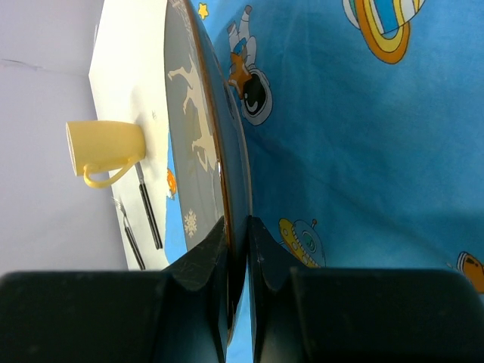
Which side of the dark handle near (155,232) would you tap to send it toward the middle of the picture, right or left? Left
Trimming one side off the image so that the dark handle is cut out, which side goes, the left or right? Left
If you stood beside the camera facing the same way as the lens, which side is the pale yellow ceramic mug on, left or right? Left
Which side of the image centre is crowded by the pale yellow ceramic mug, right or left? Left
